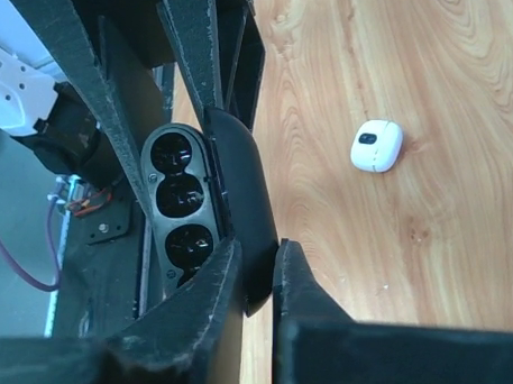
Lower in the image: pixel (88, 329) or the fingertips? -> pixel (88, 329)
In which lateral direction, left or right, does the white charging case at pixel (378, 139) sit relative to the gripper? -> right
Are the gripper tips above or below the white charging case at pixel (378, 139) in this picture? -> below
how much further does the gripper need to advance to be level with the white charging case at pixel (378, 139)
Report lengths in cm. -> 25.6
